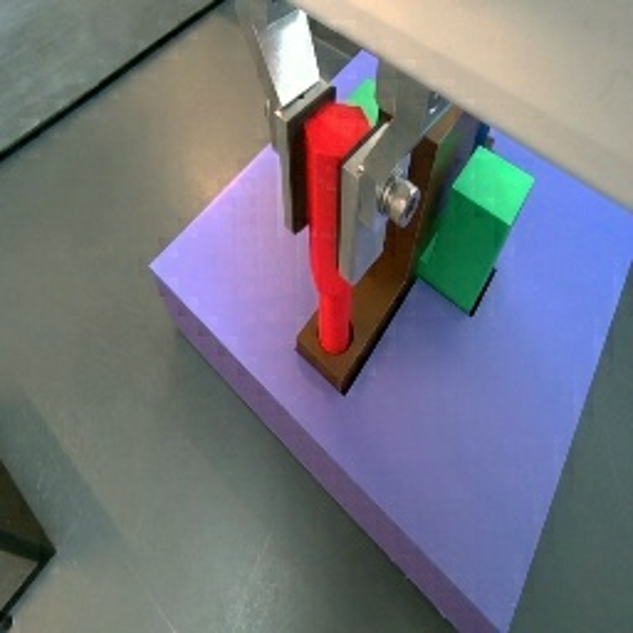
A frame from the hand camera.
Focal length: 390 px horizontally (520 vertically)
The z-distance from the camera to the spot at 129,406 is 25 centimeters.
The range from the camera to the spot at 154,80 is 40 centimeters.
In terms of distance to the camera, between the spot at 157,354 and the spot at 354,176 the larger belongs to the spot at 157,354.
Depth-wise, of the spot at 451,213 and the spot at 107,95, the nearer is the spot at 451,213.
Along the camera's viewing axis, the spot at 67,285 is 29 centimeters out.
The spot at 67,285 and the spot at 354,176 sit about 27 centimeters from each other.
